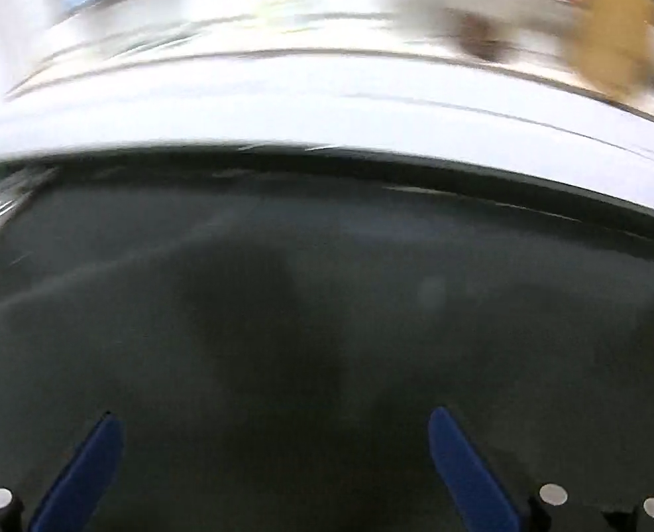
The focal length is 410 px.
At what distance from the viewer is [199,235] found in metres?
0.450

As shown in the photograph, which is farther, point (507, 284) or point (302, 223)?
point (302, 223)

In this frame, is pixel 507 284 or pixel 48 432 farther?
pixel 507 284

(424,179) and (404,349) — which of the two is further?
(424,179)

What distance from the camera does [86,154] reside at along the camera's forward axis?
1.792 feet

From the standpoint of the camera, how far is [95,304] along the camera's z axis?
383 millimetres

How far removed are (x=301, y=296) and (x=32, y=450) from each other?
29.9 centimetres

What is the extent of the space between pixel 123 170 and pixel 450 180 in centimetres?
47.0

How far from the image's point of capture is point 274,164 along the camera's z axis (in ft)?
1.693

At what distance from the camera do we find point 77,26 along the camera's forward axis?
0.463m

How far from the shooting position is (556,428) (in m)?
0.286

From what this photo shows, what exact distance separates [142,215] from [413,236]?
1.100ft

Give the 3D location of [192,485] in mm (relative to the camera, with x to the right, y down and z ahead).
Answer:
(-99, 165, 262)

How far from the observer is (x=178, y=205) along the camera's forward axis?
0.492m

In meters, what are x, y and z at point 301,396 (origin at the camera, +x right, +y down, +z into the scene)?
(-0.020, 0.105, 0.316)

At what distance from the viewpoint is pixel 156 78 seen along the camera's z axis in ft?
1.490

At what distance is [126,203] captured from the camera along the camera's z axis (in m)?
0.503

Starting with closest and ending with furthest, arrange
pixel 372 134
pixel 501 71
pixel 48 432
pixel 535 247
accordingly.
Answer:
pixel 48 432 → pixel 501 71 → pixel 535 247 → pixel 372 134

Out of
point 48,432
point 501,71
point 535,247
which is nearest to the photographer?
point 48,432

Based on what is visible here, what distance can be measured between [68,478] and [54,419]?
12.01 inches

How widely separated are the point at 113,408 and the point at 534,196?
0.523 metres

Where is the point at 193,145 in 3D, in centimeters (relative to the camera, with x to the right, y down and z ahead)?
(-17.9, -16.8, 51.9)

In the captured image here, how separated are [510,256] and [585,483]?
25.0 cm
